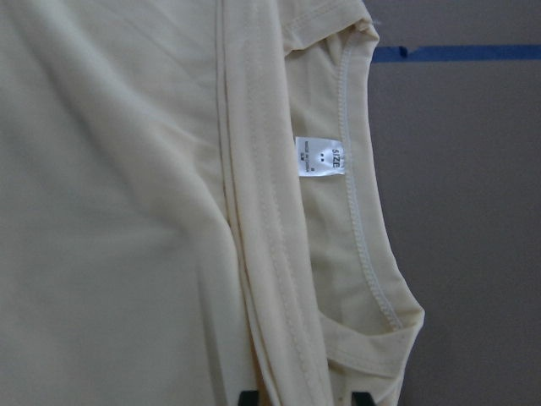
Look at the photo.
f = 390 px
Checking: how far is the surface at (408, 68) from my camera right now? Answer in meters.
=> 0.22
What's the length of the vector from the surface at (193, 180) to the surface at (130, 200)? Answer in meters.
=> 0.03
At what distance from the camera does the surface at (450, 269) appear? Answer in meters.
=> 0.19
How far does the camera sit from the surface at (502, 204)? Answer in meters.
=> 0.20
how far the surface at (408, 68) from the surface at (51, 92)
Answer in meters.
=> 0.19
